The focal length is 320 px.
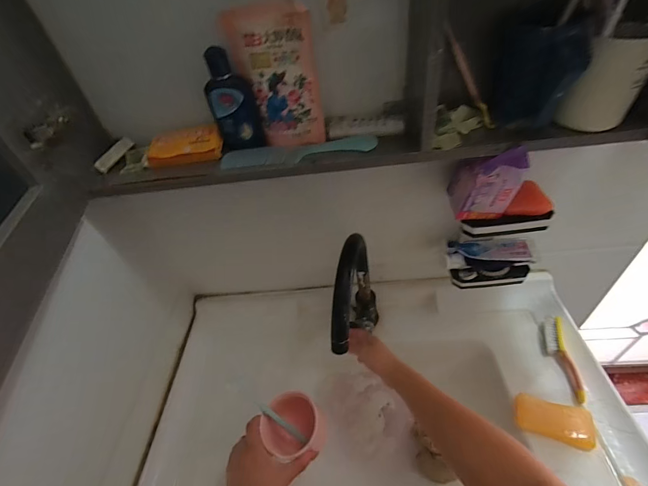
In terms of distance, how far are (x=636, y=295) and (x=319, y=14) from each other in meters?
1.34

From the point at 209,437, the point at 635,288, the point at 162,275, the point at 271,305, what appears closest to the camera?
the point at 209,437

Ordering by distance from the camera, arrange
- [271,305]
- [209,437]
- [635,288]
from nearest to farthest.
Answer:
[209,437]
[271,305]
[635,288]

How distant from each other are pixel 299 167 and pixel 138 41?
30.1cm

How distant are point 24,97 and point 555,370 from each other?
89.9 centimetres

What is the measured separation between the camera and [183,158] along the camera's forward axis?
17.22 inches

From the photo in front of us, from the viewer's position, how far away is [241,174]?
41.1 centimetres

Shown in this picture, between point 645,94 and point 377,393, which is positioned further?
point 377,393

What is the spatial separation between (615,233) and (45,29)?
100.0 cm

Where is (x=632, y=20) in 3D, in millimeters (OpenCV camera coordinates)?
(350, -252, 359)

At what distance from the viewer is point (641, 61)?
322 mm

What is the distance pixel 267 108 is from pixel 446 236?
39.3 cm

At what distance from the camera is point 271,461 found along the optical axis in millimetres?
420

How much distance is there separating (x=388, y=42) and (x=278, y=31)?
0.469 feet

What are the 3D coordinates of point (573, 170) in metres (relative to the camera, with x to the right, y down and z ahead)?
(0.471, -0.137, 0.597)

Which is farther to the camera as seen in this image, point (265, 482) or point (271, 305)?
point (271, 305)

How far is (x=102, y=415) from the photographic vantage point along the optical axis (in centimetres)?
48.0

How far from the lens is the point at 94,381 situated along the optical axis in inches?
18.67

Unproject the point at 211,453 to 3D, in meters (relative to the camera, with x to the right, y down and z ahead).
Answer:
(-0.202, 0.378, 0.567)

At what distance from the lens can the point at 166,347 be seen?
24.99 inches

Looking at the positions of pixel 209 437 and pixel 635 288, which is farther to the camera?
pixel 635 288

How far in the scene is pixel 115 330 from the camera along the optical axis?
0.52 meters

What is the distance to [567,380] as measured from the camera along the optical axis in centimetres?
57.1
